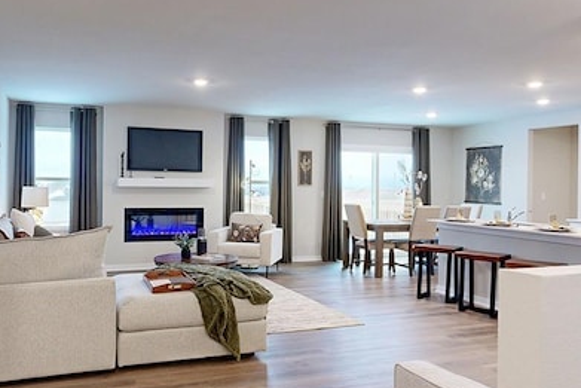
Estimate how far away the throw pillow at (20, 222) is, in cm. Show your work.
Edges: (17, 209), (17, 236)
Physical size ≈ 29.5 cm
Size in pixels = 236 - 209 = 27 px
Focal length ≈ 500 px
Depth = focal length · physical size / size in pixels = 500 · 29.5 / 27 = 546.3 cm
